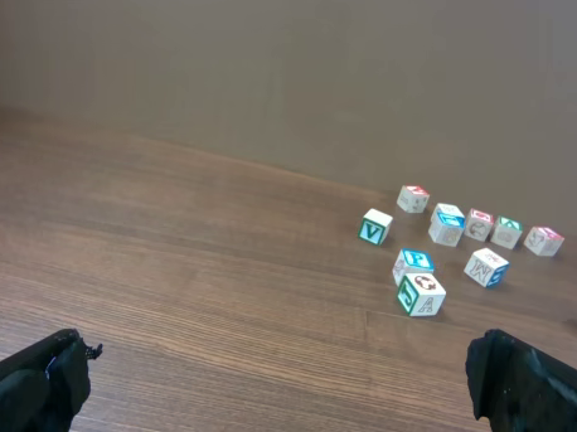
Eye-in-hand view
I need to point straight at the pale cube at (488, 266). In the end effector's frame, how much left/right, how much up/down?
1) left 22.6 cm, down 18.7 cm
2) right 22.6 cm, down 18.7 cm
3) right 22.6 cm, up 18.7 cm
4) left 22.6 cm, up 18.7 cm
2)
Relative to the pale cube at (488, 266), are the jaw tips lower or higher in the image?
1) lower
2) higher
1)
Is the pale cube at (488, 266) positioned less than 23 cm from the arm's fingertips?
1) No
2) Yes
1)
